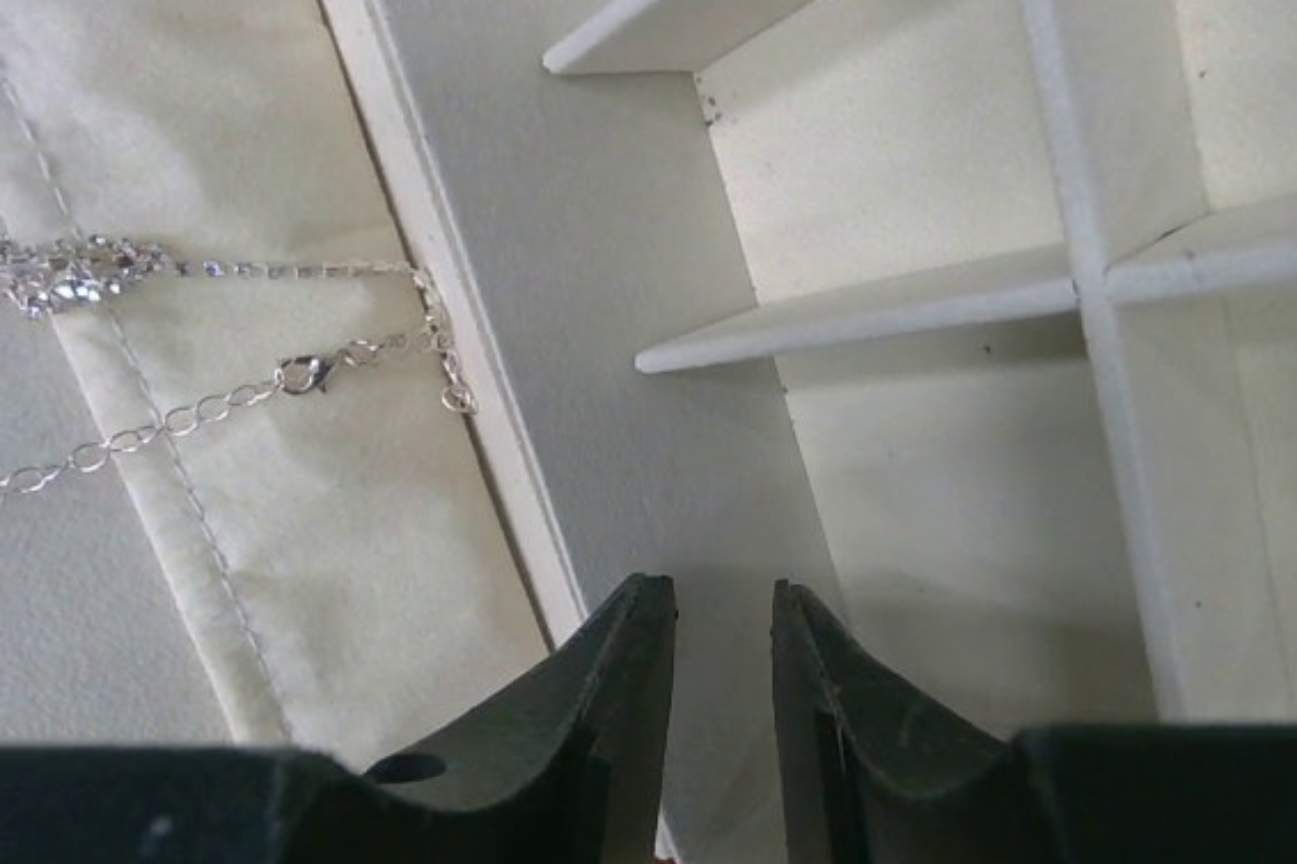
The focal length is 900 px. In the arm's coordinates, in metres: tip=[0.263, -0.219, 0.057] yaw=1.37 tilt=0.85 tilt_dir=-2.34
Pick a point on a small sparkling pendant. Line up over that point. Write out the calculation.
Small sparkling pendant: pixel (63, 276)
Spot straight below the gripper: (856, 515)
Error right in the image ≈ -0.068 m
Error up in the image ≈ 0.053 m
Image right, in the arm's axes = (cos(yaw), sin(yaw)) = (cos(1.37), sin(1.37)) = (0.199, 0.980)
Image up, in the arm's axes = (-sin(yaw), cos(yaw)) = (-0.980, 0.199)
Move = error right × image right + error up × image up = -0.068 × (0.199, 0.980) + 0.053 × (-0.980, 0.199) = (-0.065, -0.056) m
Goal = tip + move = (0.263, -0.219) + (-0.065, -0.056) = (0.198, -0.275) m
Distance to move = √((-0.065)² + (-0.056)²) = 0.086 m
Lined up before the move (within 0.02 m)? 0.086 ≥ 0.02, so no
